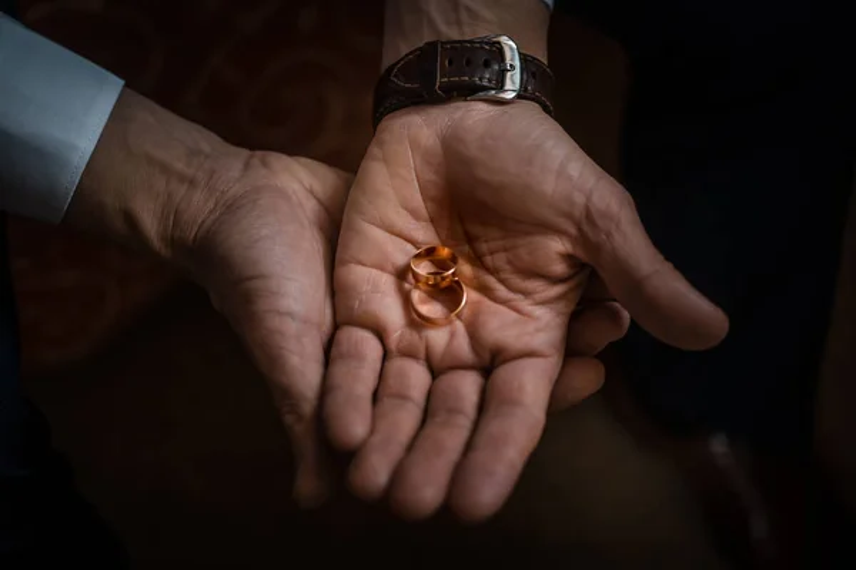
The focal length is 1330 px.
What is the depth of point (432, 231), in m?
0.490
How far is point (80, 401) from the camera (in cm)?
67.7
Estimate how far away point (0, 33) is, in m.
0.503
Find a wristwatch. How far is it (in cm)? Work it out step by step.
Pixel: (462, 76)
Opposite edges: (377, 84), (549, 70)
Apparent span = √((549 - 377)² + (84 - 70)²) = 173 px
Actual span ≈ 6.5 cm
Distance = focal length · actual span / apparent span = 1330 · 6.5 / 173 = 50.0 cm
